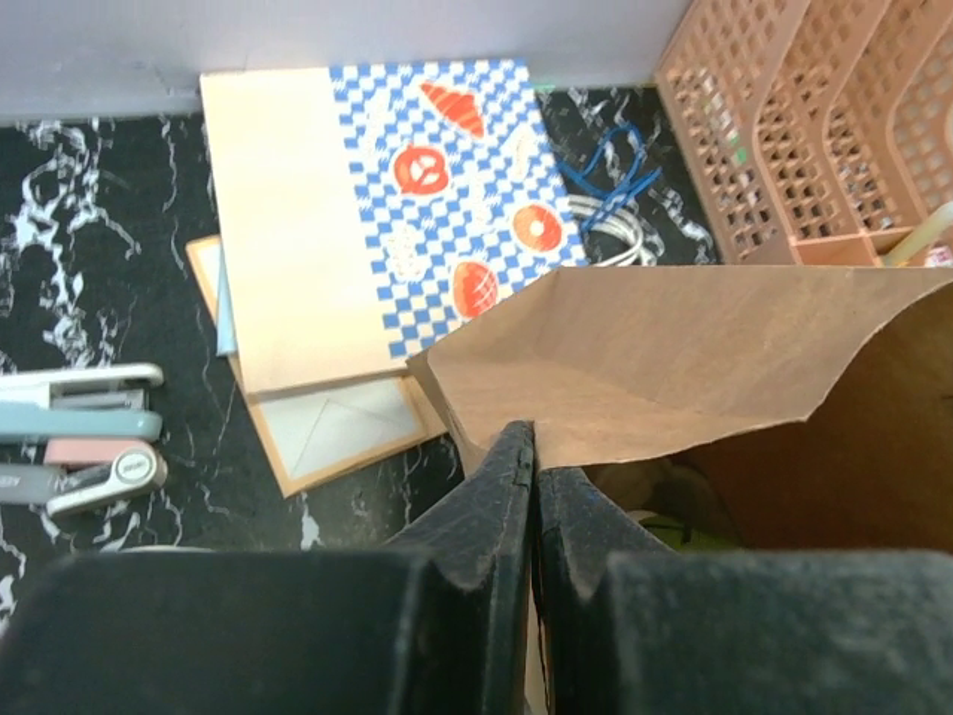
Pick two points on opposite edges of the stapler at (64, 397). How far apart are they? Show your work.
Actual size: about 4.2 cm
Edge pixels: (64, 370), (64, 435)
Size in pixels = 435 - 370 = 65 px
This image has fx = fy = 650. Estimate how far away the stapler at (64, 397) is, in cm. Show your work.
Distance from the camera = focal length * actual size / size in pixels = 650 * 4.2 / 65 = 42.0 cm
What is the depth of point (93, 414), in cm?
40.8
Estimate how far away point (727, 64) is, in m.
0.584
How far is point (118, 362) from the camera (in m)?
0.448
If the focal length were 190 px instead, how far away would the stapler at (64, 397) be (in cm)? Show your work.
Distance from the camera = focal length * actual size / size in pixels = 190 * 4.2 / 65 = 12.3 cm
